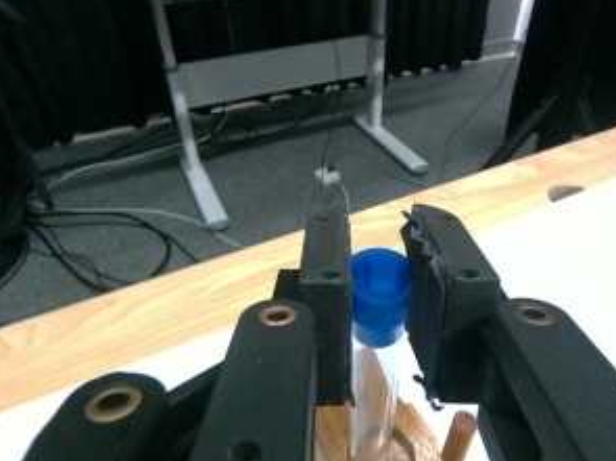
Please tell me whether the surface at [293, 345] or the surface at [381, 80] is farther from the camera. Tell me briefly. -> The surface at [381, 80].
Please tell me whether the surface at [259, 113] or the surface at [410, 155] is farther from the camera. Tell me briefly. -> The surface at [259, 113].
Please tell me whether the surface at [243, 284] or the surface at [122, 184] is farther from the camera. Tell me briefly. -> The surface at [122, 184].
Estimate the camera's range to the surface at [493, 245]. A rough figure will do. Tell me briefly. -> It's roughly 0.4 metres from the lens.
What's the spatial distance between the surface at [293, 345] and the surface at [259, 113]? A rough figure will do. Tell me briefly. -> I get 2.1 metres.
